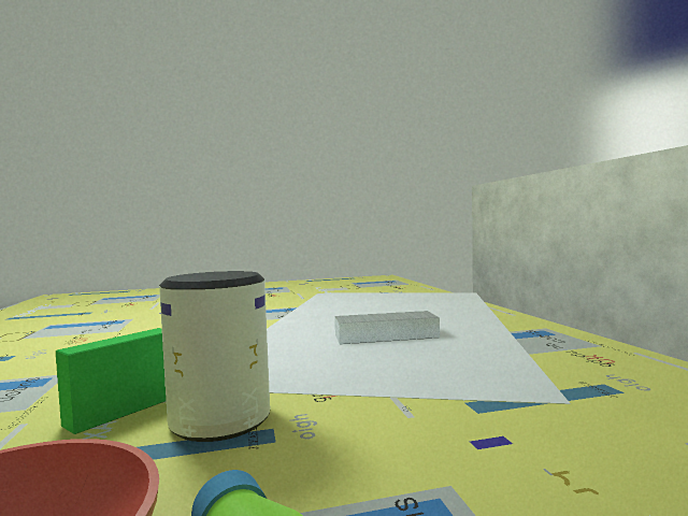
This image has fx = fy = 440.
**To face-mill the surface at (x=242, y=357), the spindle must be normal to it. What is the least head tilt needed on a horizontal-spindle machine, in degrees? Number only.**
0

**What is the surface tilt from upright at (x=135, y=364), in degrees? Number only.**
0

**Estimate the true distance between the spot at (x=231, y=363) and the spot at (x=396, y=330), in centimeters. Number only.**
28.1

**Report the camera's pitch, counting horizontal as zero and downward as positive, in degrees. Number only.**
4

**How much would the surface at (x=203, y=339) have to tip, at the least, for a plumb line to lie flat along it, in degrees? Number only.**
0

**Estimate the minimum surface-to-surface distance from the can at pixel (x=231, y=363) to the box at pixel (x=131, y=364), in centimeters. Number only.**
3.3

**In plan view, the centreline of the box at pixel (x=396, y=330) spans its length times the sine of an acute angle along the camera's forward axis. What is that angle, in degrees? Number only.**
8

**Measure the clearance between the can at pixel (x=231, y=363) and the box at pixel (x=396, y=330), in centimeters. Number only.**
18.1

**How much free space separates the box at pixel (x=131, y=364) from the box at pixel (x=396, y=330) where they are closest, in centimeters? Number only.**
20.6

